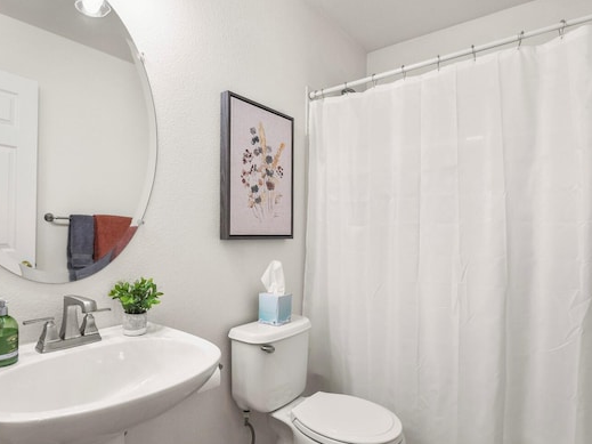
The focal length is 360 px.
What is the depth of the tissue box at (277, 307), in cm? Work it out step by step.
Edges: (258, 308), (292, 308)
Real size ~ 15.2 cm
Size in pixels = 292 - 258 = 34 px
Depth = focal length * real size / size in pixels = 360 * 15.2 / 34 = 160.9 cm
